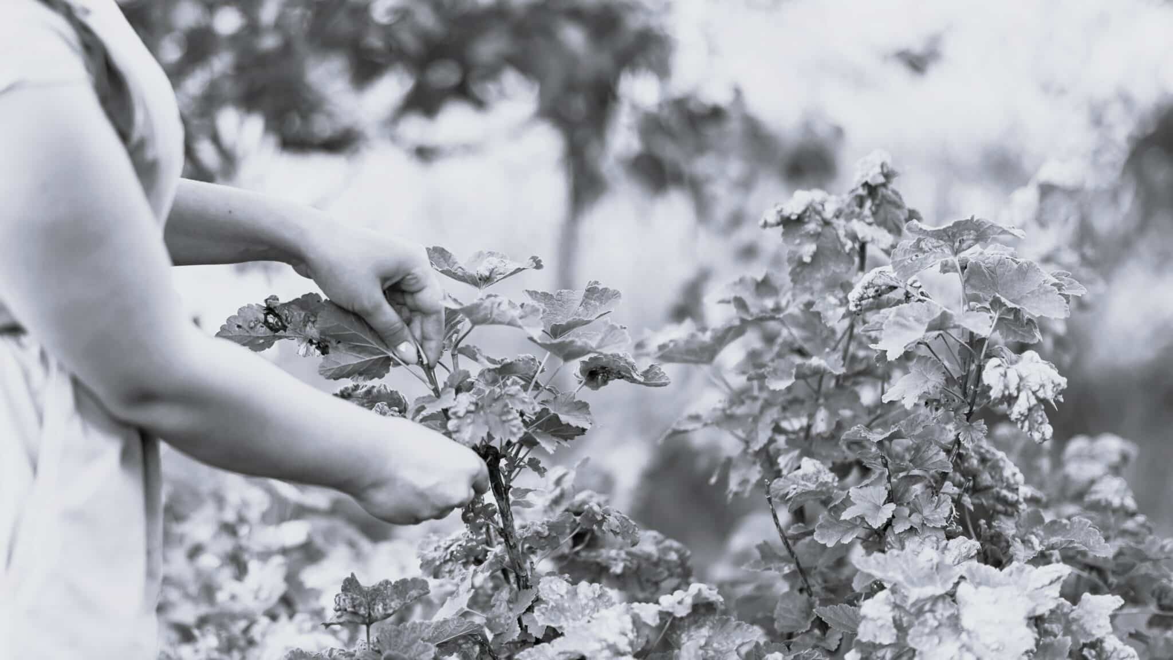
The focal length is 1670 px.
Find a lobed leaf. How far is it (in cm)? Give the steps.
Pixel: (480, 267)
Opposite edges: (432, 264), (541, 269)
Span in pixels = sqrt((541 - 432)**2 + (269 - 264)**2) = 109 px
Physical span ~ 9.0 cm
Depth = focal length * physical span / span in pixels = 1670 * 9.0 / 109 = 137.9 cm
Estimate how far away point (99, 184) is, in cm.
100.9
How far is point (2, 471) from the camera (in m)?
1.086
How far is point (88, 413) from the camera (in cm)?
108.7
